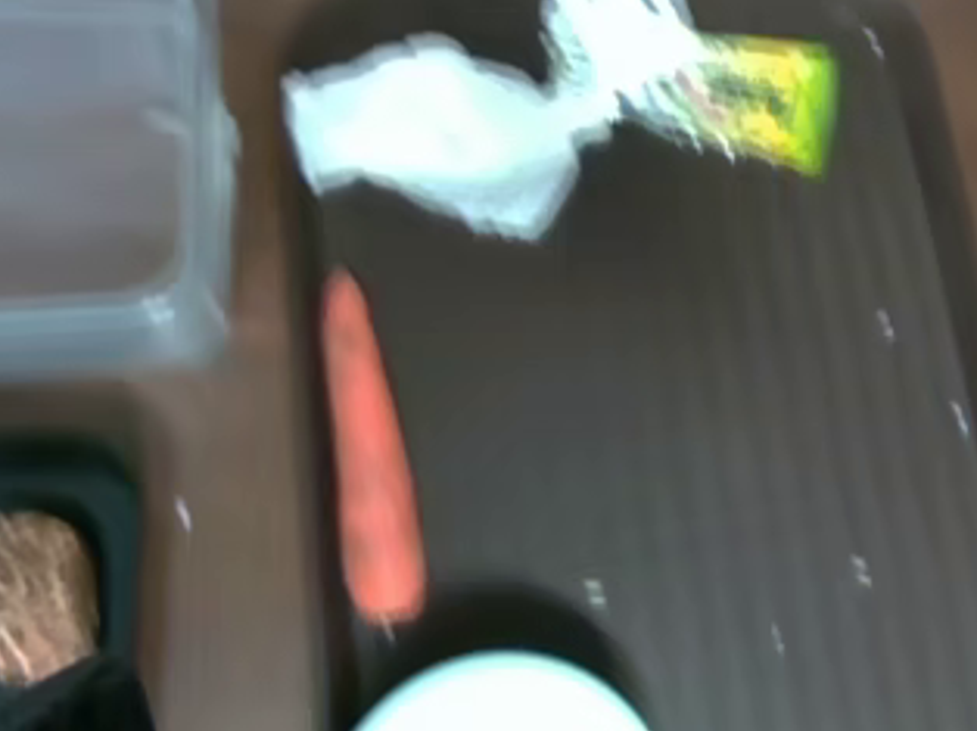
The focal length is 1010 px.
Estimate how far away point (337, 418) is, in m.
0.38
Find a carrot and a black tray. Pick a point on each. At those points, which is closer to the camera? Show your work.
Carrot: at (378, 483), depth ≈ 37.2 cm
Black tray: at (717, 449), depth ≈ 42.5 cm
Comparison: 37.2 < 42.5
Closer: carrot
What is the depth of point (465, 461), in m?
0.40
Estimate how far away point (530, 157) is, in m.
0.43
